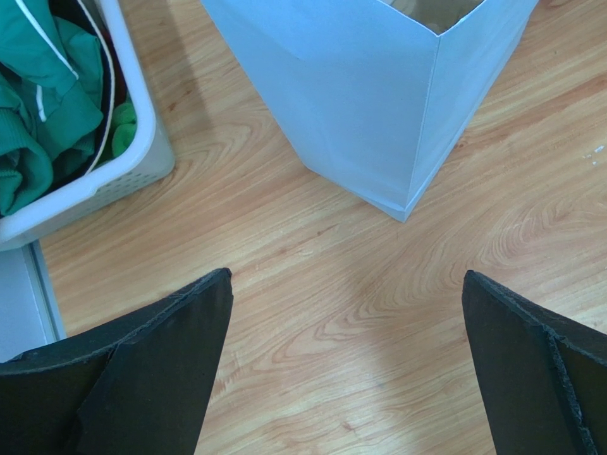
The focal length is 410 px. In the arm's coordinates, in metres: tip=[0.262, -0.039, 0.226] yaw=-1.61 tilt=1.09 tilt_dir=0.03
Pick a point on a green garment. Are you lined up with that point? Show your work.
Green garment: at (21, 70)
Spot straight below the gripper: (381, 305)
Gap right in the picture ~ -0.228 m
Gap up in the picture ~ 0.146 m
Picture right, in the arm's axes = (cos(yaw), sin(yaw)) = (cos(-1.61), sin(-1.61)) = (-0.039, -0.999)
Picture up, in the arm's axes = (-sin(yaw), cos(yaw)) = (0.999, -0.039)
Move = gap right * picture right + gap up * picture up = -0.228 * (-0.039, -0.999) + 0.146 * (0.999, -0.039) = (0.155, 0.222) m
Target = tip + move = (0.262, -0.039) + (0.155, 0.222) = (0.417, 0.183) m
Length of the move = sqrt(0.155**2 + 0.222**2) = 0.271 m
Lined up (within 0.02 m)? 0.271 >= 0.02, so no
